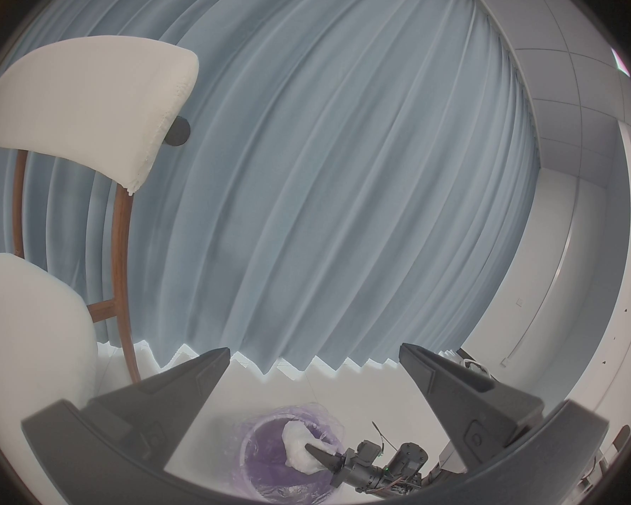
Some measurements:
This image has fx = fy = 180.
| range to the spot at (211, 229) | 45.4 cm |
| closer one (the spot at (224, 269), the spot at (218, 142)) | the spot at (218, 142) |
| distance from camera to the spot at (342, 104) | 42.0 cm |
| range to the spot at (234, 315) | 53.4 cm |
| far object the spot at (236, 216) vs the spot at (177, 126) | the spot at (236, 216) |
